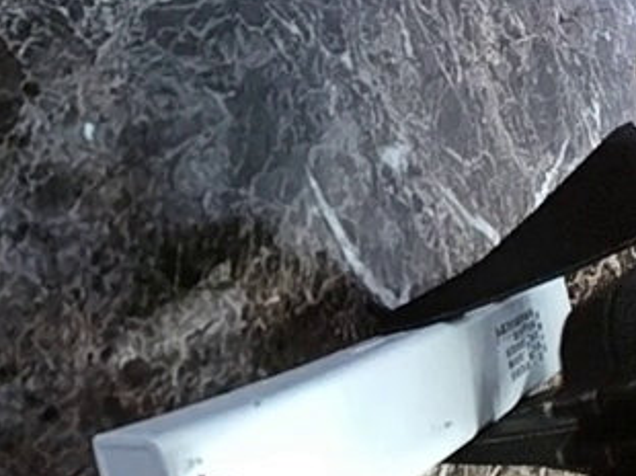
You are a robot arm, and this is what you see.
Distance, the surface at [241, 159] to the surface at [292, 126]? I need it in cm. 2.1 centimeters
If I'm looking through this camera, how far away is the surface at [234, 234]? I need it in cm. 15.0 centimeters
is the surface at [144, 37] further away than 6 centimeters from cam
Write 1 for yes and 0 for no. 1
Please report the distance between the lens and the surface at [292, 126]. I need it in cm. 17.1 centimeters
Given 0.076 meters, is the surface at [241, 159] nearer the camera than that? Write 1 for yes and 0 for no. 0
